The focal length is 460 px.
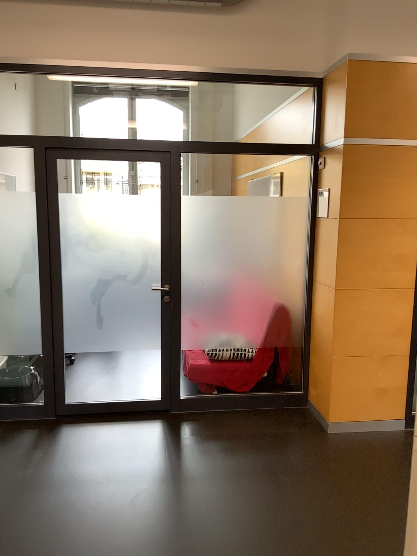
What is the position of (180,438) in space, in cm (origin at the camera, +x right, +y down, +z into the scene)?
(-19, 119, 329)

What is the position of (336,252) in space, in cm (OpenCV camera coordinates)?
(91, -14, 325)

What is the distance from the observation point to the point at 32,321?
3.54 metres

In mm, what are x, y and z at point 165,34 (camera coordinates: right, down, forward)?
(-311, -1730, 3369)

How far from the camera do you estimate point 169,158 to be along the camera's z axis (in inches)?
138

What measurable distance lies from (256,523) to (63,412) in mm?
1835

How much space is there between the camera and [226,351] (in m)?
3.78

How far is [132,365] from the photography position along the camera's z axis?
3686mm

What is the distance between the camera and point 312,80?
3500mm

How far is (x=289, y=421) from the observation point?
3.58 metres

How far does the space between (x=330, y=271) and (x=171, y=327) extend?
4.25 feet

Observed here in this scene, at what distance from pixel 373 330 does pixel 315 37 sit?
2.23 metres

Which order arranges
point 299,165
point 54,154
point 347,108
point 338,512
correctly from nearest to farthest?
point 338,512
point 347,108
point 54,154
point 299,165

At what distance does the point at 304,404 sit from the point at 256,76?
8.56 ft

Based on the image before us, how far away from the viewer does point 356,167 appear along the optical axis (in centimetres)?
317

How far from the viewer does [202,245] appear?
362 centimetres

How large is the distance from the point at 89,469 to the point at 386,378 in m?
2.19

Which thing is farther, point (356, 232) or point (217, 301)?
point (217, 301)

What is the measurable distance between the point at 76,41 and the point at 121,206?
3.92ft

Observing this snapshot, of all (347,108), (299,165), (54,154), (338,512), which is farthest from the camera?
(299,165)

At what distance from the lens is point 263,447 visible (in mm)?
3172

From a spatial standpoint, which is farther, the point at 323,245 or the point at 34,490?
the point at 323,245

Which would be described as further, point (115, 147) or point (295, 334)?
point (295, 334)
